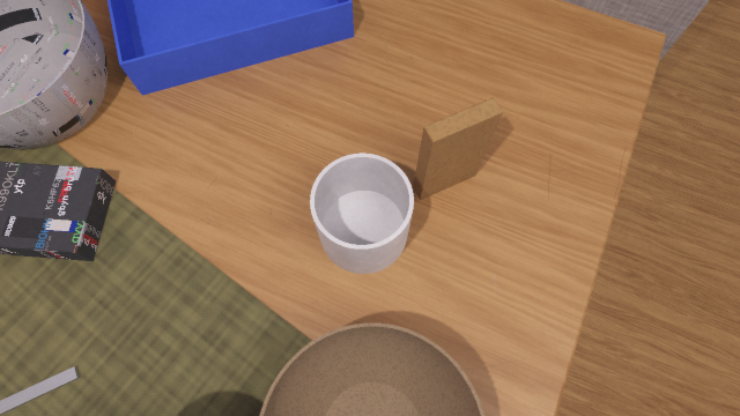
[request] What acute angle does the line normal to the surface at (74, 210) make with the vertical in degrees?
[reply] 0
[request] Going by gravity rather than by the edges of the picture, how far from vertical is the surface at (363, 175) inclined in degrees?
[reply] 0
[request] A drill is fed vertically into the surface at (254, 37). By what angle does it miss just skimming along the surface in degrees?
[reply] 0
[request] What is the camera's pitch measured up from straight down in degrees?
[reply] 22
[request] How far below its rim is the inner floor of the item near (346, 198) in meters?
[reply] 0.06
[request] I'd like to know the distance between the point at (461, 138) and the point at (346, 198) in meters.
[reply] 0.11
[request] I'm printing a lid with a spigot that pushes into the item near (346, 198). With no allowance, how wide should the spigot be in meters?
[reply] 0.06
